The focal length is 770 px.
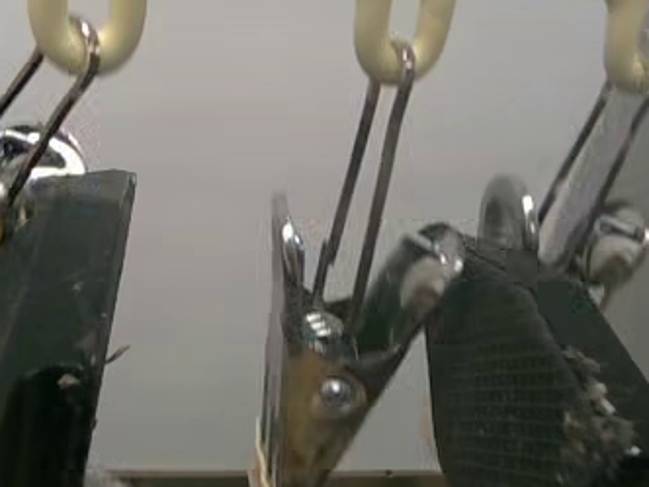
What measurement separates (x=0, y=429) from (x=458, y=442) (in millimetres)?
50

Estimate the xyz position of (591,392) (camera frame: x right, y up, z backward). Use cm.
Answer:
(2.3, -1.3, -7.2)

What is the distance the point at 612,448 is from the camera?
69 mm

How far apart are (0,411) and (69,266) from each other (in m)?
0.02

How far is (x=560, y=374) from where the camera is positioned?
75 mm

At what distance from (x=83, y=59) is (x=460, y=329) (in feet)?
0.19

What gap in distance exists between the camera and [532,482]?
7.6 centimetres

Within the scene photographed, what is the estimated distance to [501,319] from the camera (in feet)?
0.28

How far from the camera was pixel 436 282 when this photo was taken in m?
0.10

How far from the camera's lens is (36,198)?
8.8cm

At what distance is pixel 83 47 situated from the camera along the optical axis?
97 mm

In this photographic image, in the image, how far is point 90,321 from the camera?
0.07m

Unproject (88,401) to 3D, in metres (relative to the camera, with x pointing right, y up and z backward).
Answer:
(-0.020, -0.014, -0.065)

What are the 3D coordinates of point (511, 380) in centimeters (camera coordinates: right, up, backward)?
(1.9, -1.4, -8.2)

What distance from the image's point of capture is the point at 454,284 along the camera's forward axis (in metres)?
0.10
